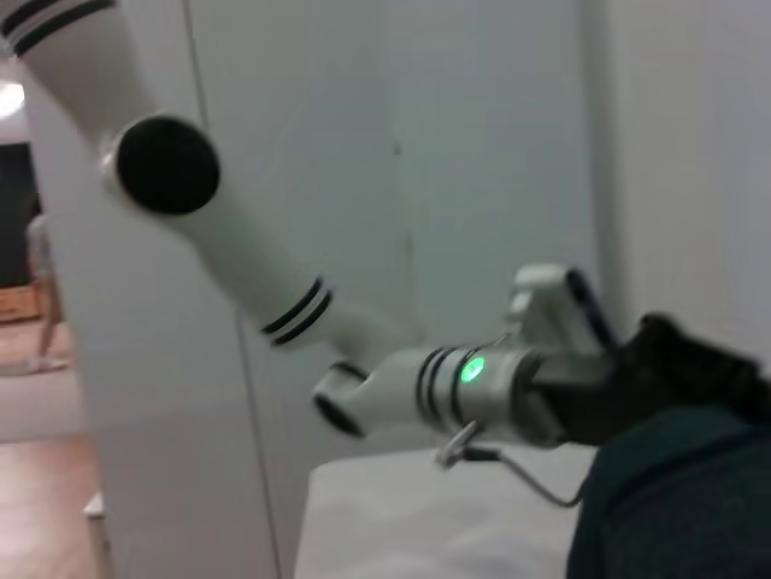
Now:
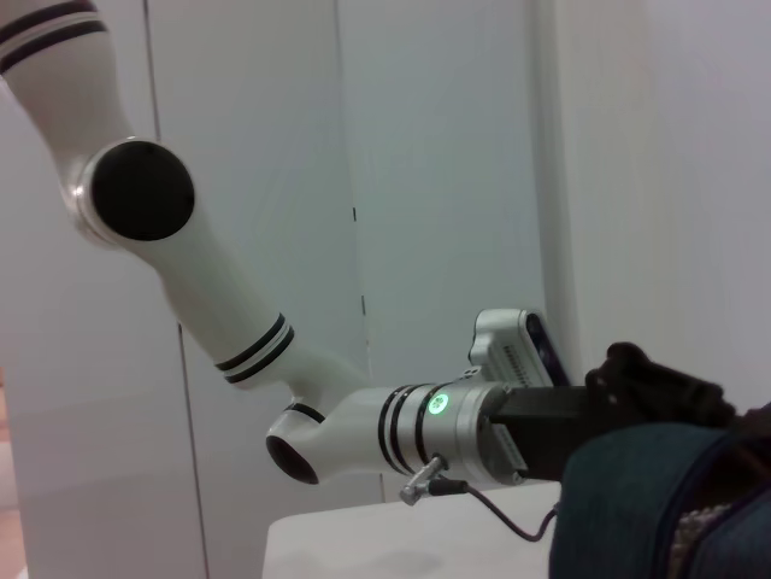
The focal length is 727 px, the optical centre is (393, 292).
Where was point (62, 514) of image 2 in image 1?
[131, 443]
